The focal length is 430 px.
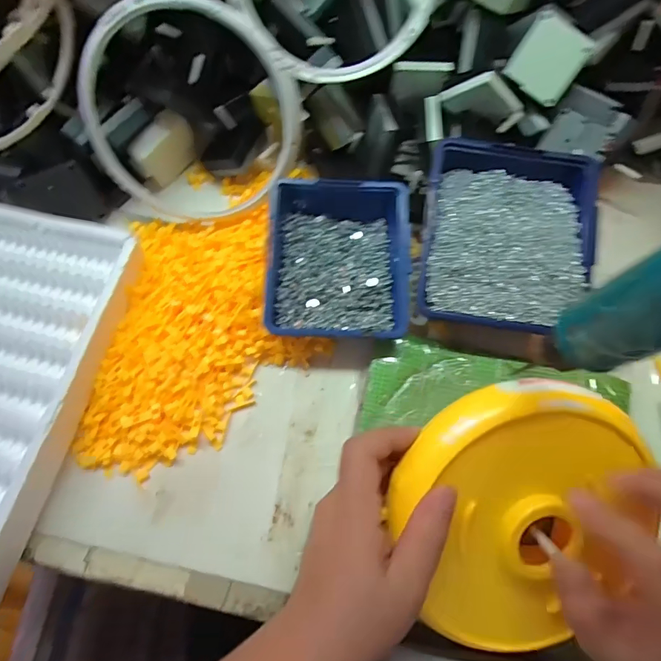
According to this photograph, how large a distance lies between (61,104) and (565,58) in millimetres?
454

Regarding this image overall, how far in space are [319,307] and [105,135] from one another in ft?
0.780

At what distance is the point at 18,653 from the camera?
0.441 meters

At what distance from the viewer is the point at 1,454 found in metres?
0.340

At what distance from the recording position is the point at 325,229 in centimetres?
40.8

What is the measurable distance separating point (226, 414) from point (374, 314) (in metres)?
0.155

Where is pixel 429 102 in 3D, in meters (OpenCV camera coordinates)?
(0.097, -0.224, 0.420)

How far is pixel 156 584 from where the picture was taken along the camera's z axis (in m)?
0.333

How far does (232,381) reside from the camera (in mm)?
379

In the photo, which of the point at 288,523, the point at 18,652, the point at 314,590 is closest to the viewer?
the point at 314,590

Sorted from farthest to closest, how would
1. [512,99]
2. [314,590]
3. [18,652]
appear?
[18,652] → [512,99] → [314,590]

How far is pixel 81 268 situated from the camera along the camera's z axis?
0.399 m

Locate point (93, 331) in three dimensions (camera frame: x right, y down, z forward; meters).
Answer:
(-0.190, 0.001, 0.348)

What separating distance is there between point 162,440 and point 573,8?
0.541m

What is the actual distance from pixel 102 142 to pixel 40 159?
3.02 inches

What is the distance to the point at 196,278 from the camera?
38.9cm

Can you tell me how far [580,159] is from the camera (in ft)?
1.231

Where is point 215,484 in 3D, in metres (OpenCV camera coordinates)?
(-0.095, 0.128, 0.359)

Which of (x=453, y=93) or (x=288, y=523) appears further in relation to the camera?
(x=453, y=93)

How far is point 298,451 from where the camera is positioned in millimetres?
366

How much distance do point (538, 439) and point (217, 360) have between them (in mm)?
251

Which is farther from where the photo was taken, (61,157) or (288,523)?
(61,157)
